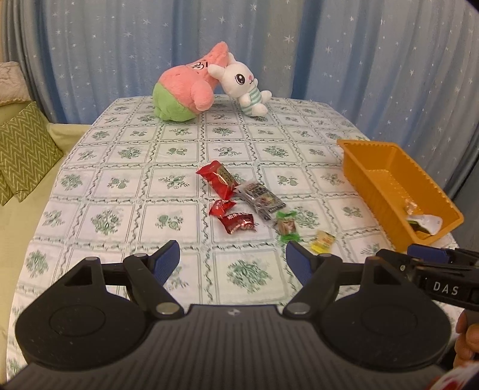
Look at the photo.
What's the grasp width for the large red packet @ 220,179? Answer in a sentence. A grasp on the large red packet @ 220,179 requires a jaw opening of about 34 mm.
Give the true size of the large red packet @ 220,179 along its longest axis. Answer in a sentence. The span of the large red packet @ 220,179 along its longest direction is 60 mm.
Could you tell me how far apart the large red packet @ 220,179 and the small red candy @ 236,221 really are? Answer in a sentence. A string stretched from the large red packet @ 220,179 to the small red candy @ 236,221 would measure 74 mm.
